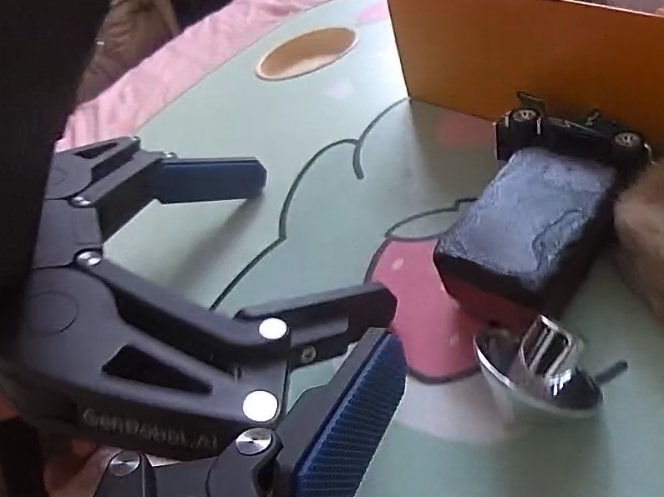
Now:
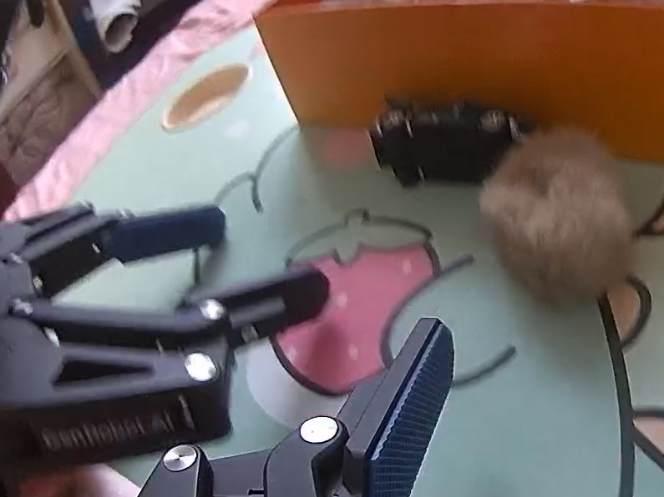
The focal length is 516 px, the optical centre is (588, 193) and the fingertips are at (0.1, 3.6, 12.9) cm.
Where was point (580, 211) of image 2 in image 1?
out of view
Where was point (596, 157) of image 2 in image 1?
out of view
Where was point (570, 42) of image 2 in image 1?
out of view
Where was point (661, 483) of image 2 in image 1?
out of view
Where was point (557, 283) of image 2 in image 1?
out of view
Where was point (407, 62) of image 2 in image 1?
[537, 59]
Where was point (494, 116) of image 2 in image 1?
[629, 133]
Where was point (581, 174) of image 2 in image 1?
out of view
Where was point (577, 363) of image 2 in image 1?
out of view
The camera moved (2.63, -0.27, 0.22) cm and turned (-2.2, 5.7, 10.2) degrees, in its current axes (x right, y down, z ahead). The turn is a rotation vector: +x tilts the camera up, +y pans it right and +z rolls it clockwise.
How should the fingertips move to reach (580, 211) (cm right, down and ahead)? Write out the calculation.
In image 1: out of view, so can't triangulate
Depth by eye ≈ 14.2 cm
Right of the camera = (x − centre x) × depth / focal length = (580 − 588) × 14.2 / 516 = -0.2 cm
Down from the camera = (y − centre y) × depth / focal length = (211 − 193) × 14.2 / 516 = 0.5 cm
From the fingertips = (right, down, depth) − fingertips = (-0.2, 0.5, 14.2) − (0.1, 3.6, 12.9) = (-0.3, -3.1, 1.3) cm
Between the fingers? no
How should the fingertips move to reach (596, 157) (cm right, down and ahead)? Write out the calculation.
In image 1: out of view, so can't triangulate
Depth by eye ≈ 15.7 cm
Right of the camera = (x − centre x) × depth / focal length = (596 − 588) × 15.7 / 516 = 0.2 cm
Down from the camera = (y − centre y) × depth / focal length = (157 − 193) × 15.7 / 516 = -1.1 cm
From the fingertips = (right, down, depth) − fingertips = (0.2, -1.1, 15.7) − (0.1, 3.6, 12.9) = (0.1, -4.7, 2.8) cm
Between the fingers? no
